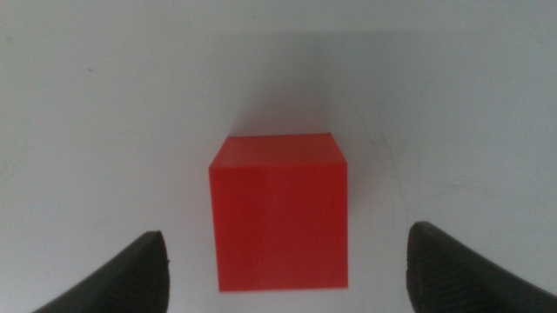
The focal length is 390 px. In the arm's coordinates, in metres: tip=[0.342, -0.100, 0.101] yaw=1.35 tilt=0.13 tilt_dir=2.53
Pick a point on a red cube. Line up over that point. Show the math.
Red cube: pixel (278, 213)
Spot straight below the gripper: (285, 224)
Offset right in the picture: about -0.002 m
Offset up in the picture: about 0.005 m
Picture right, in the arm's axes = (cos(yaw), sin(yaw)) = (cos(1.35), sin(1.35)) = (0.219, 0.976)
Picture up, in the arm's axes = (-sin(yaw), cos(yaw)) = (-0.976, 0.219)
Move = offset right * picture right + offset up * picture up = -0.002 * (0.219, 0.976) + 0.005 * (-0.976, 0.219) = (-0.005, -0.001) m
Goal = tip + move = (0.342, -0.100) + (-0.005, -0.001) = (0.337, -0.101) m
Distance to move = sqrt((-0.005)^2 + (-0.001)^2) = 0.005 m
Lined up before moving (within 0.02 m)? 0.005 < 0.02, so yes
